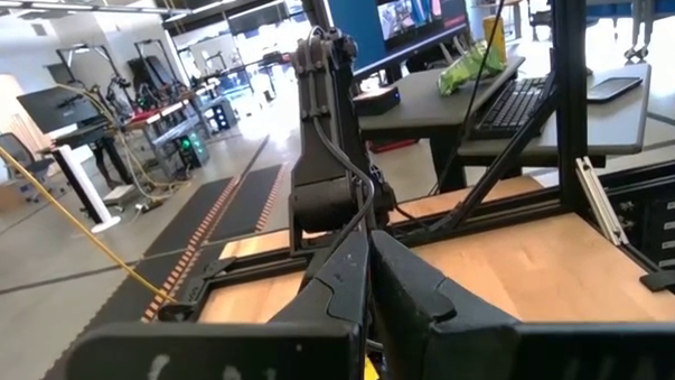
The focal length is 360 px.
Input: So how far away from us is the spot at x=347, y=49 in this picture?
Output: 480 millimeters
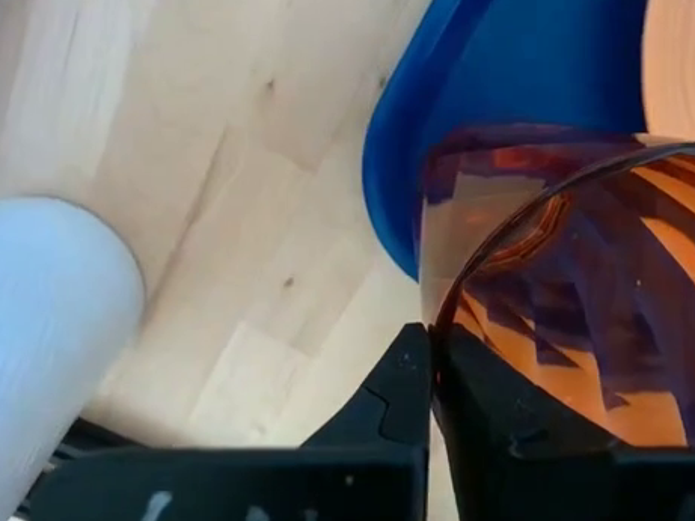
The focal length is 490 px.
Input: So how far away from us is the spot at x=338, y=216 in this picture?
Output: 249 millimeters
